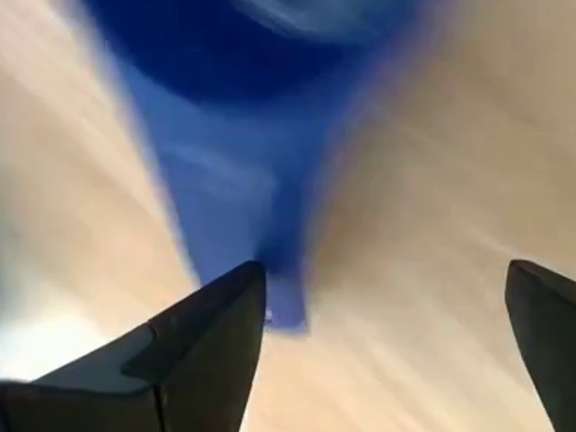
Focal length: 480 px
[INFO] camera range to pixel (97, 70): 15.3 cm
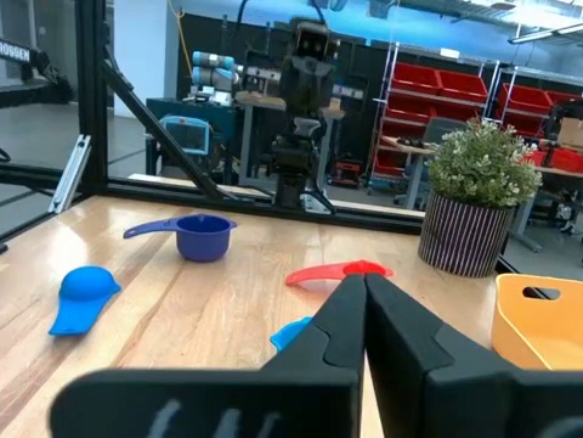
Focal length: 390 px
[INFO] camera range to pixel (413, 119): 424.7 cm
